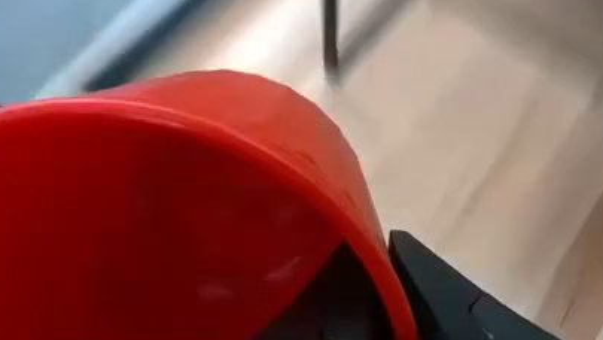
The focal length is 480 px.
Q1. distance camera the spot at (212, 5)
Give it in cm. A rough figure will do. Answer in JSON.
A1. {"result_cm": 39}

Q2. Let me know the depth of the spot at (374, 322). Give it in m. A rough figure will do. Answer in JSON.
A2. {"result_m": 0.07}

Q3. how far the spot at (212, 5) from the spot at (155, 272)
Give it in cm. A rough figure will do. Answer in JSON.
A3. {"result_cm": 30}

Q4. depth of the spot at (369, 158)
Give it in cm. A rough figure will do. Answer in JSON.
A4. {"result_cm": 34}

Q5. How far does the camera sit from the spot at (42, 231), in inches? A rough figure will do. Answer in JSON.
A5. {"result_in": 5}

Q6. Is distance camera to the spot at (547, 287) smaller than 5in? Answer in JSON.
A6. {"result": false}

